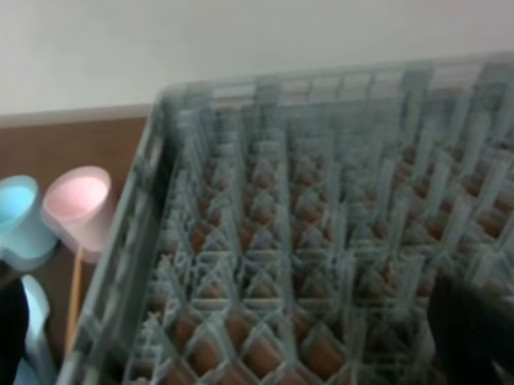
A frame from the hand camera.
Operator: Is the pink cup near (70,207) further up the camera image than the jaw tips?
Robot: yes
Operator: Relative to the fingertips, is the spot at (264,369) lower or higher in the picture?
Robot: lower
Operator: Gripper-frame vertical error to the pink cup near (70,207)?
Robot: down 169 mm
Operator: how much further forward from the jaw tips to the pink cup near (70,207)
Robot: 326 mm
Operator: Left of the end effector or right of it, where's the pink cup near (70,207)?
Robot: left
